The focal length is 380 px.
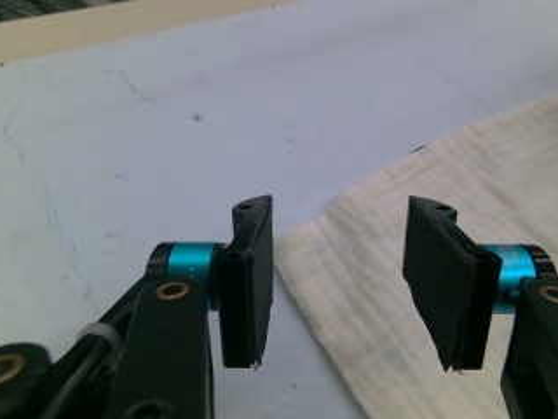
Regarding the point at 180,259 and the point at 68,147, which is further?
the point at 68,147

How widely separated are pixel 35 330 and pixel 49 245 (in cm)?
3.9

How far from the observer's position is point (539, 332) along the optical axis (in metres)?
0.059

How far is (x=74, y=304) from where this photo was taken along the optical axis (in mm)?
163

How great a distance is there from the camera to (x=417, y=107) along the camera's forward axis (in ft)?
0.869

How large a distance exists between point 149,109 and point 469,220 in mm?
200

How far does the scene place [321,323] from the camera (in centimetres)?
16.9

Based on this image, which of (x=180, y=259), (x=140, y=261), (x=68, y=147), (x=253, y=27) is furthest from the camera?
(x=253, y=27)

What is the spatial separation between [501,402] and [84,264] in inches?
7.55

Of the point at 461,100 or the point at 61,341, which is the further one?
the point at 461,100

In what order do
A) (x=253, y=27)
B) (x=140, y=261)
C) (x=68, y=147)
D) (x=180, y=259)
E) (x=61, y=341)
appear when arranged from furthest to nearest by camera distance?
(x=253, y=27)
(x=68, y=147)
(x=140, y=261)
(x=61, y=341)
(x=180, y=259)

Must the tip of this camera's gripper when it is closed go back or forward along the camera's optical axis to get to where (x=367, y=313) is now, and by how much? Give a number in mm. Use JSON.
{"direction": "forward", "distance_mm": 61}

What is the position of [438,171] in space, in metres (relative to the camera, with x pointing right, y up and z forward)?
(0.100, 0.023, 0.230)

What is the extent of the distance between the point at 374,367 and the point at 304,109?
0.533 feet

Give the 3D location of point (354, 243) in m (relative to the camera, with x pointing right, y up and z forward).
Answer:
(0.040, -0.018, 0.194)

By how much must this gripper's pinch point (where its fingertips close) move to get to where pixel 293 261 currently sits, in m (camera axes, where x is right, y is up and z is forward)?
(-0.010, -0.018, 0.072)

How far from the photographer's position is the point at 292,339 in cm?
16.3

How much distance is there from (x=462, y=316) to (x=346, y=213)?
0.134 metres

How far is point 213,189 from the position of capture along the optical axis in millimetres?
204

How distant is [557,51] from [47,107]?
16.59 inches

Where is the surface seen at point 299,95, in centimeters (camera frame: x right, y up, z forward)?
(1.4, 7.8, 25.7)

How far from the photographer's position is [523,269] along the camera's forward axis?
0.073 m

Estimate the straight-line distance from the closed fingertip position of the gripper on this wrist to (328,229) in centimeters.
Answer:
8.5

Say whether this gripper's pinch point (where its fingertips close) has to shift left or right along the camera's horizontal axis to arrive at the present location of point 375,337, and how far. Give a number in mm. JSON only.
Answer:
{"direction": "right", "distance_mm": 26}

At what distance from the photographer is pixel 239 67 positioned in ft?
0.873

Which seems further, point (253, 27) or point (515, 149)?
point (253, 27)

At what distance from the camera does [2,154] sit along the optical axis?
20.2 cm
